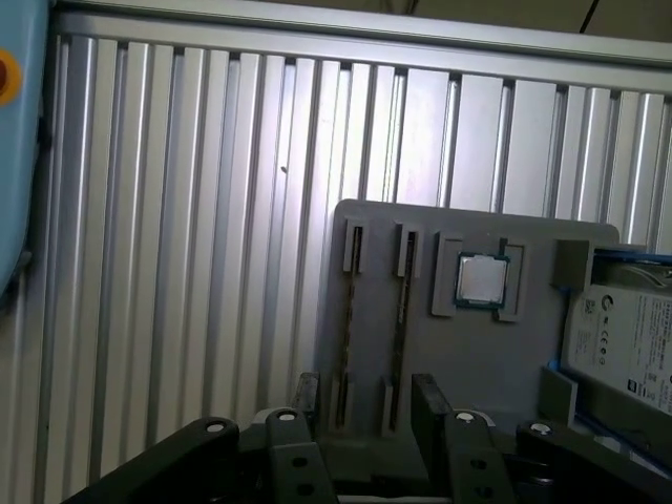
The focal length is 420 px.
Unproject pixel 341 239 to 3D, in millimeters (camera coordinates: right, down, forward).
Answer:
(3, -12, 292)

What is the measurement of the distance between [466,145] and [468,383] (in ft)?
0.563

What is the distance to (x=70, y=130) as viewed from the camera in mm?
291

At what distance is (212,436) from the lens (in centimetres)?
9.8

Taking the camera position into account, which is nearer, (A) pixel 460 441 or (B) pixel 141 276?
(A) pixel 460 441

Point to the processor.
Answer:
(482,277)

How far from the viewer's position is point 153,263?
296mm

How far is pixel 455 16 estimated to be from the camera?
0.296 m

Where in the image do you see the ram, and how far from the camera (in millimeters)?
(398, 327), 295 millimeters

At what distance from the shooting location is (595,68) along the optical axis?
297 millimetres

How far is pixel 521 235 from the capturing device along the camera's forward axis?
0.292 metres

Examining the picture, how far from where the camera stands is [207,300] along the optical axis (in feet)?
0.980

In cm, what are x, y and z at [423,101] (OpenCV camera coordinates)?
(6.2, -11.1, 29.5)

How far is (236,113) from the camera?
293 mm

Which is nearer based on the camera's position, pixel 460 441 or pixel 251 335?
pixel 460 441

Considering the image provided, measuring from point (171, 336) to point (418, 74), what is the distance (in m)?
0.259

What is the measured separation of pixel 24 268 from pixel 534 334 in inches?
14.60

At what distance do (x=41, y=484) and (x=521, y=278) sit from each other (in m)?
0.380

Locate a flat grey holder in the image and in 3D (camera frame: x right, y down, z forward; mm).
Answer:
(473, 358), at (98, 73, 298)
